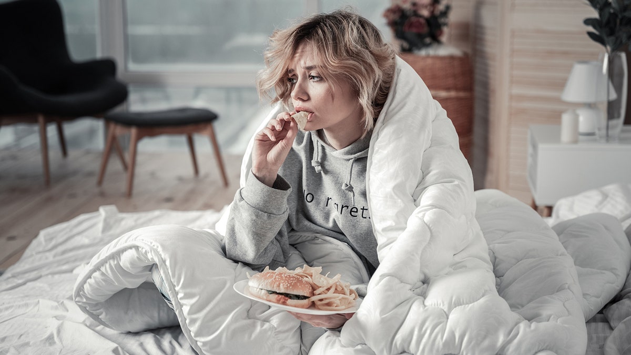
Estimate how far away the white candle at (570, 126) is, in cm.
279.9
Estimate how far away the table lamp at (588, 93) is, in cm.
279.5
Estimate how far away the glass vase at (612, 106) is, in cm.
281.1
